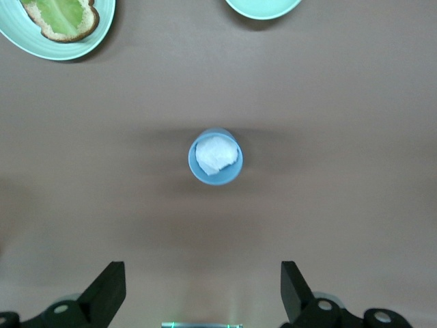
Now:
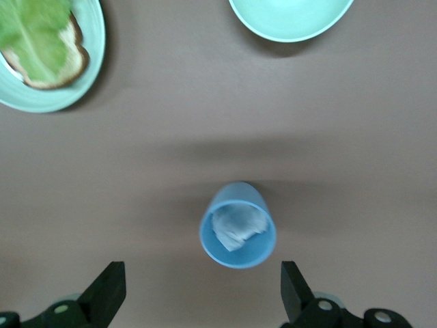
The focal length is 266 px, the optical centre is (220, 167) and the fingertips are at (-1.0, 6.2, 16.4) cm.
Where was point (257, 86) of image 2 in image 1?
[234, 52]
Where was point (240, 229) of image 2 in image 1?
[217, 161]
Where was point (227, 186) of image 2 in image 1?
[208, 129]
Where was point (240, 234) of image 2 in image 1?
[217, 165]
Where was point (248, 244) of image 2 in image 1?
[222, 172]
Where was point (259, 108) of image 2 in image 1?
[236, 70]
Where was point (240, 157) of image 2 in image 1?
[219, 108]
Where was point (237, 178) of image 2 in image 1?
[216, 125]
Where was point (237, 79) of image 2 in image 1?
[219, 45]
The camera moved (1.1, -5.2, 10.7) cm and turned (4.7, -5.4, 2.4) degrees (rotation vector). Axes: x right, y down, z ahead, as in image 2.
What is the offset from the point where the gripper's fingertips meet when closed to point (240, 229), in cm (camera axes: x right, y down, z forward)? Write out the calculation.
Same point in image 1: (217, 161)
Lens distortion: small
Without the rotation = (217, 161) rotated by (-4.7, 5.4, -2.4) degrees = (242, 182)
Parallax in y = 182 - 229 = -47 px
Pixels from centre = 182 - 167 = 15 px
Depth = (focal length × move down - pixels from centre × move ahead) / parallax = (266 × (-5.2) - 15 × 10.7) / (-47) = (-1383.2 - 160.5) / (-47) = -1543.7 / (-47) = 32.8 cm
Right of the camera = (x - centre x) × depth / focal length = (240 - 220) × 32.8 / 266 = 2.5 cm
Down from the camera = (y - centre y) × depth / focal length = (229 - 167) × 32.8 / 266 = 7.6 cm
Offset = (right, down, depth) - fingertips = (2.5, 7.6, 32.8) - (-1.0, 6.2, 16.4) = (3.5, 1.4, 16.4) cm
Between the fingers? no
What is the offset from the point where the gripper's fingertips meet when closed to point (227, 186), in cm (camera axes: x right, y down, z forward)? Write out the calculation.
Same point in image 1: (208, 129)
Lens distortion: small
Without the rotation = (208, 129) rotated by (-4.7, 5.4, -2.4) degrees = (232, 151)
Parallax in y = 151 - 186 = -35 px
Pixels from centre = 151 - 167 = -16 px
Depth = (focal length × move down - pixels from centre × move ahead) / parallax = (266 × (-5.2) - (-16) × 10.7) / (-35) = (-1383.2 - (-171.2)) / (-35) = -1212 / (-35) = 34.6 cm
Right of the camera = (x - centre x) × depth / focal length = (227 - 220) × 34.6 / 266 = 0.9 cm
Down from the camera = (y - centre y) × depth / focal length = (186 - 167) × 34.6 / 266 = 2.5 cm
Offset = (right, down, depth) - fingertips = (0.9, 2.5, 34.6) - (-1.0, 6.2, 16.4) = (1.9, -3.7, 18.2) cm
Between the fingers? no
